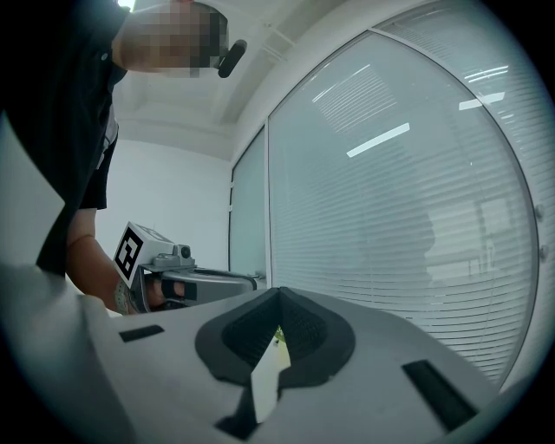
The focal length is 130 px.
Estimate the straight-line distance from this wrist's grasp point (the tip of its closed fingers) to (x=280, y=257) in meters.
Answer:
0.627

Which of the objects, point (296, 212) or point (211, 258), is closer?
point (296, 212)

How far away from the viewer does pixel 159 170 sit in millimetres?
1214

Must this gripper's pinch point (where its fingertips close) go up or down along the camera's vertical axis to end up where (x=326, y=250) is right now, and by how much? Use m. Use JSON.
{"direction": "down", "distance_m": 0.063}

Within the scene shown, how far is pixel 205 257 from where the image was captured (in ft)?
4.483

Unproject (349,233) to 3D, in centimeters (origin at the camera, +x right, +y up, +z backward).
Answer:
(25.6, -4.4, -43.2)

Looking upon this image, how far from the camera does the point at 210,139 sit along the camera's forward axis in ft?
5.778

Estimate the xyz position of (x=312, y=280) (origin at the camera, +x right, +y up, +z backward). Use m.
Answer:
(0.152, -0.259, -0.535)

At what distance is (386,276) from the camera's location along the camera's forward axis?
31.6 cm

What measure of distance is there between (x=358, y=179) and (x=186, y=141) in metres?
2.229

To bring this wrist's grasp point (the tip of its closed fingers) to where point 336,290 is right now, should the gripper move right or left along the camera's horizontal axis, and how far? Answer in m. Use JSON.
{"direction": "right", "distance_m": 0.229}

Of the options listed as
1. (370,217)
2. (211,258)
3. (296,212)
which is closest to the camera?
(370,217)

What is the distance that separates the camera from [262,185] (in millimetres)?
983

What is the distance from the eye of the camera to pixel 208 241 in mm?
1430

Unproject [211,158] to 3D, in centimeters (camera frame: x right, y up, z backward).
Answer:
(-94.4, 89.4, -164.0)

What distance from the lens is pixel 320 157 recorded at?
0.561 m

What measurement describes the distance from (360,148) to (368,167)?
8.9cm

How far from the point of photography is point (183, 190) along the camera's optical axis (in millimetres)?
1364

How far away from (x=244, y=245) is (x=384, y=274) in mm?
1041

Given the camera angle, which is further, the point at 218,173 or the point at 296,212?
the point at 218,173

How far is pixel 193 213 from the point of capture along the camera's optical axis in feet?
4.579

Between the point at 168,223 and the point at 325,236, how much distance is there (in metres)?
1.569

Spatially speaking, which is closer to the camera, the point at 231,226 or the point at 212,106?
the point at 231,226

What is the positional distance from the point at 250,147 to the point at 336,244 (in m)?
1.366

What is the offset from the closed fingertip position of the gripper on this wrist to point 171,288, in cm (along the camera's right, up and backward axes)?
(-11.6, -2.4, -1.1)

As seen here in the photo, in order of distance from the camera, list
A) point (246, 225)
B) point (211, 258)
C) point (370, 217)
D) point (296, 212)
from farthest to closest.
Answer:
point (211, 258), point (246, 225), point (296, 212), point (370, 217)

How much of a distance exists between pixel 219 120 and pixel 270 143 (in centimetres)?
179.1
